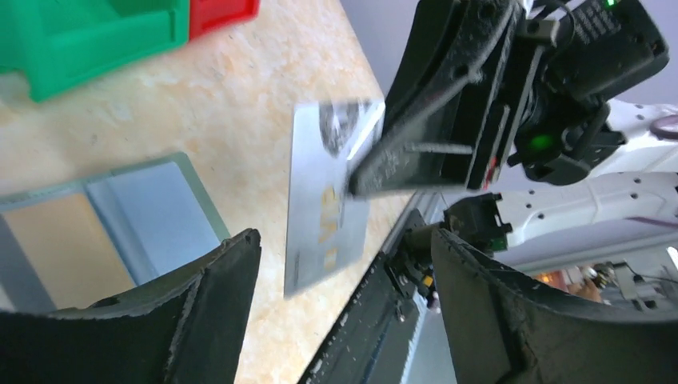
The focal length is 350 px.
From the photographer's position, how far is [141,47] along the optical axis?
224mm

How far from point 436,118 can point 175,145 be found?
192 mm

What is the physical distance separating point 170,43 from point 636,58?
299mm

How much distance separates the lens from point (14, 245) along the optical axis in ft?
0.51

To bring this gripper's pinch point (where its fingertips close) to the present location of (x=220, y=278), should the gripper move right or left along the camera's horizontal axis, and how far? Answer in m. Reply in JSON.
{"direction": "left", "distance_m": 0.036}

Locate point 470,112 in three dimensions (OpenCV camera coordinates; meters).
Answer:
(0.068, -0.043, 0.186)

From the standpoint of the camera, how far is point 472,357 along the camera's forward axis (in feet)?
0.33

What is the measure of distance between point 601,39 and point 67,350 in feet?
0.90

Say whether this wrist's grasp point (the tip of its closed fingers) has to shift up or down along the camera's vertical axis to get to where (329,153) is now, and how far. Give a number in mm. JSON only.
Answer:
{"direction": "up", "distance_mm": 35}

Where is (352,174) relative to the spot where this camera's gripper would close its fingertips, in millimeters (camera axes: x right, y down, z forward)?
(4, -27, 5)

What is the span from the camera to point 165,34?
9.27 inches

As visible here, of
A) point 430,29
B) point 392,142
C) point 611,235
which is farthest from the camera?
point 611,235

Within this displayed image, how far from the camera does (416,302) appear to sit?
51.0 cm

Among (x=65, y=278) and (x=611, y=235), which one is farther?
(x=611, y=235)

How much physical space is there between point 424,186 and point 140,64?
22.6 cm

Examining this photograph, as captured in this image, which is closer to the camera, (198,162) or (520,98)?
(520,98)

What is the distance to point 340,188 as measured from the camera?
0.498ft

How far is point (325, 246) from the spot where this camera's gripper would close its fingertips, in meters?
0.01

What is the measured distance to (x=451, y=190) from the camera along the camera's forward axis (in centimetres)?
19.7

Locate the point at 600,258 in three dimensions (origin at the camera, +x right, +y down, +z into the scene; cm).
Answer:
(59.1, 15.4, 78.7)

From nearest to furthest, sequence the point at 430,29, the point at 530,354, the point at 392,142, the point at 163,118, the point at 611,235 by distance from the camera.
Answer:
the point at 530,354 < the point at 392,142 < the point at 430,29 < the point at 163,118 < the point at 611,235

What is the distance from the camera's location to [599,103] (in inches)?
9.47

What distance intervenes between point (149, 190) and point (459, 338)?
0.20 m

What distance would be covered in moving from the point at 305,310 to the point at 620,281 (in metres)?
0.98

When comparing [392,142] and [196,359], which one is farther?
[392,142]

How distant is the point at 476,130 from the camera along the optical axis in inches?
7.30

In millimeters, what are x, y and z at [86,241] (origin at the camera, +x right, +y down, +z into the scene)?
(-137, 26, 181)
